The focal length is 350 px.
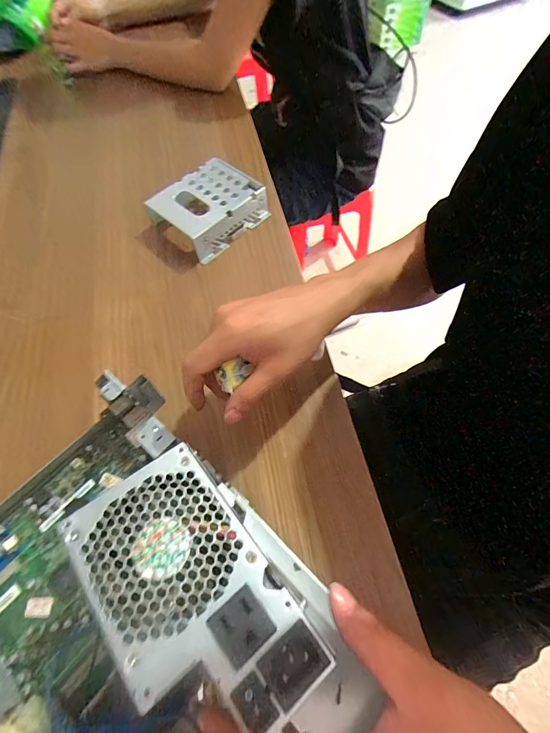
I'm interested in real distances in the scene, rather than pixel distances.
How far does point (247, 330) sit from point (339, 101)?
2.526 feet

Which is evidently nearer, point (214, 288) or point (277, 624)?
point (277, 624)

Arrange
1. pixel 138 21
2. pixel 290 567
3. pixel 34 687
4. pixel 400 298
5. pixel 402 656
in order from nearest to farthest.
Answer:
pixel 402 656, pixel 290 567, pixel 34 687, pixel 400 298, pixel 138 21

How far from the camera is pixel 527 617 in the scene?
0.357 metres

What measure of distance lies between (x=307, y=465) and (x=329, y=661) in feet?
0.579

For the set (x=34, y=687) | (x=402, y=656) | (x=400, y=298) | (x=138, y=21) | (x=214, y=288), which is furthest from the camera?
(x=138, y=21)

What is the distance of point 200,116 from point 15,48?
0.375 metres

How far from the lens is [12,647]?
27.0cm

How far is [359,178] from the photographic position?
0.871 metres

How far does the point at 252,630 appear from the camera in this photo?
17.9 cm

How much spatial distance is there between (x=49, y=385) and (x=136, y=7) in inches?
30.01

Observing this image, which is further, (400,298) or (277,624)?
(400,298)

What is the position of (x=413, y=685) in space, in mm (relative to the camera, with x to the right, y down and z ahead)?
(64, 147, 162)

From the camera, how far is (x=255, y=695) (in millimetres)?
164

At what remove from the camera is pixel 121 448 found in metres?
0.341

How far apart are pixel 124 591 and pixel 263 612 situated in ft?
0.241

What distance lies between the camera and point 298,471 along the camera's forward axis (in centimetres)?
33.7

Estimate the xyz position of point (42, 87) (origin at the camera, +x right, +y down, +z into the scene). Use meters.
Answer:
(-0.443, -0.531, 0.671)

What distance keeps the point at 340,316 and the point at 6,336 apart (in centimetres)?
37.3

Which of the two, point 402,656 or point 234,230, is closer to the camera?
point 402,656

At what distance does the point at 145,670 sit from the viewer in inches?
6.63

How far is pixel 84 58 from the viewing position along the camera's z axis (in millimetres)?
611

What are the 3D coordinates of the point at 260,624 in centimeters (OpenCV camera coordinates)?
(-0.8, 13.3, 18.1)
